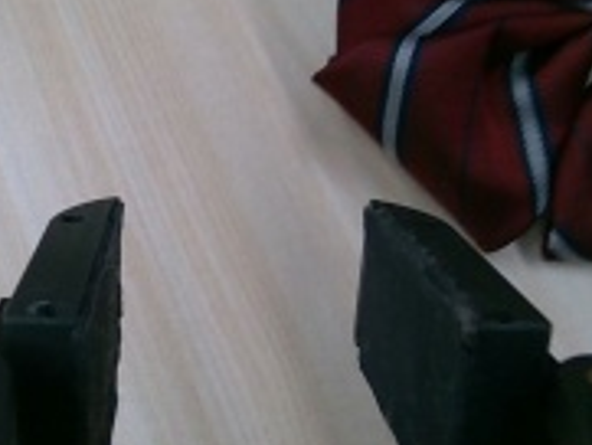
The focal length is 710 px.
Query: Estimate the real-world distance between pixel (341,171) and pixel (73,1). (Unit: centimetres)
Result: approx. 9.5 centimetres
Query: From this vantage point, how far off is pixel (253,165) (centimetres)?
Result: approx. 19.9 centimetres
Query: From this vantage point, how far off is pixel (181,67) (centimetres)?
Result: approx. 20.3 centimetres
Query: Measure pixel (296,394) to pixel (253,165), straight line. (Unit: centimetres)
Result: approx. 6.2 centimetres
Query: Say how far pixel (243,292) is from pixel (538,50). (Unit: centimetres)
Result: approx. 9.4 centimetres
Query: depth from camera for pixel (73,1)
(Unit: centimetres)
Result: approx. 20.5 centimetres
Query: Find the depth of pixel (341,171). (Unit: centimetres)
Result: approx. 20.0 centimetres
Query: depth of pixel (296,394)
(Unit: centimetres)
Result: approx. 18.6 centimetres
